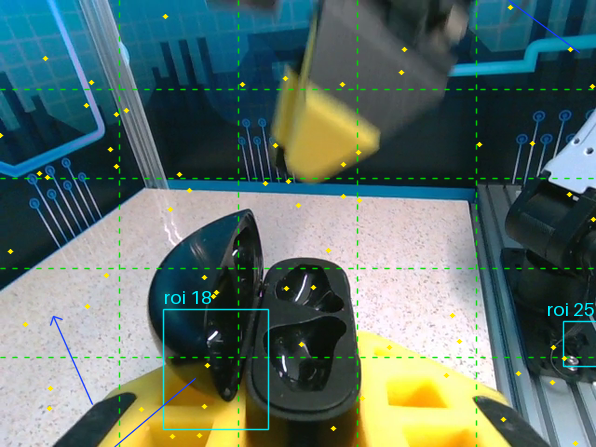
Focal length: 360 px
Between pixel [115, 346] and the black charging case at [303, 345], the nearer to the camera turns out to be the black charging case at [303, 345].
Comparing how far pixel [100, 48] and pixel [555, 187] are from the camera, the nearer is pixel [555, 187].
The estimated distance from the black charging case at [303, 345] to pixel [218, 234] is 2.8 cm.
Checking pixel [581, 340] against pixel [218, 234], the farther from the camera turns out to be pixel [581, 340].
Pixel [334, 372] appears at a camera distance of 6.2 cm.
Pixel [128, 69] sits 77.0 cm from the camera.
